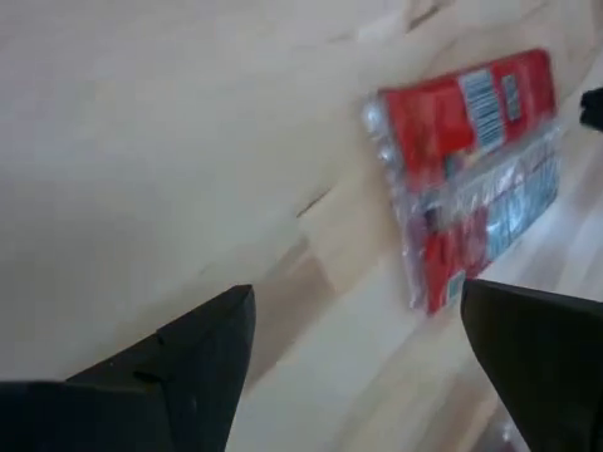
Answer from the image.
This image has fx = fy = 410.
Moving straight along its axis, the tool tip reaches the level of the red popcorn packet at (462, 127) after 12.1 centimetres.
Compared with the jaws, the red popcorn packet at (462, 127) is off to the right.
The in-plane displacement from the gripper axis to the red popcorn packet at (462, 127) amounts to 6.4 centimetres right and 3.3 centimetres up.
